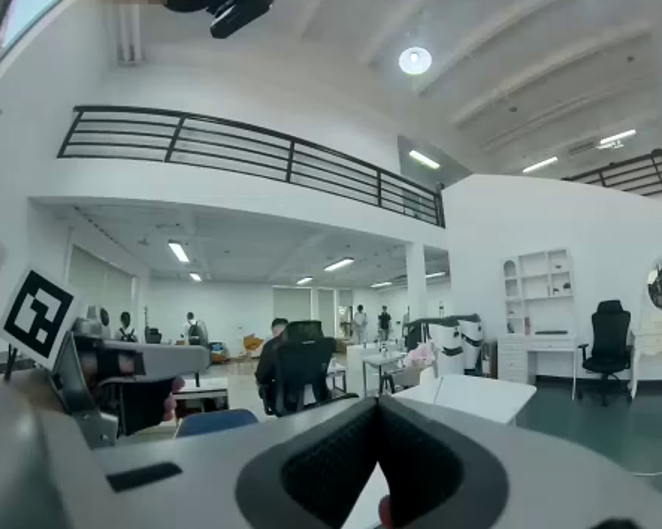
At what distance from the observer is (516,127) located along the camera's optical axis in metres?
4.109

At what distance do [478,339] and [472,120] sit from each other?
529.2cm

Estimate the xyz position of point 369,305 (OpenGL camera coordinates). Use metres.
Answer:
(1.167, -1.255, -6.719)

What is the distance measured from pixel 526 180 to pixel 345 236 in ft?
10.002

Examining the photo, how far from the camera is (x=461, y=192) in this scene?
141.67 inches

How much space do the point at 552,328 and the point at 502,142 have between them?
5.396 meters

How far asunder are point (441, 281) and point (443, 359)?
3.869 m

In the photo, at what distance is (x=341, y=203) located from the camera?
3.025 m

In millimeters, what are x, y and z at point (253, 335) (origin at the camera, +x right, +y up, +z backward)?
(-2276, -1982, -6293)

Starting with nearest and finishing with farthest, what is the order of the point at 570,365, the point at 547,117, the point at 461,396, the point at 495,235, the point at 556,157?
the point at 461,396 → the point at 570,365 → the point at 495,235 → the point at 547,117 → the point at 556,157

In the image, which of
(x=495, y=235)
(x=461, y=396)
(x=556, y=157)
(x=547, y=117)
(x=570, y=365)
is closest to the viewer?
(x=461, y=396)

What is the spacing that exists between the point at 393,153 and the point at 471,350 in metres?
3.732

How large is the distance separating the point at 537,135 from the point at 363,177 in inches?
204.44

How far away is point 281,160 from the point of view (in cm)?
294.4

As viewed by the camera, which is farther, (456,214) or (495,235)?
(456,214)

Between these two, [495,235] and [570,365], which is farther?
[495,235]

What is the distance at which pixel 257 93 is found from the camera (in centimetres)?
304.7

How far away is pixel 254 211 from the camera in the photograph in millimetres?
2545

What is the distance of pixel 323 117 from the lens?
136.58 inches

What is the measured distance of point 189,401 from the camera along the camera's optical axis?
1983 millimetres

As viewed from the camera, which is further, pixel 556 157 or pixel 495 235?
pixel 556 157

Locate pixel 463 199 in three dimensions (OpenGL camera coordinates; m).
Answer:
(2.315, 1.225, -3.520)

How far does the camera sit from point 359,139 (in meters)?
3.711
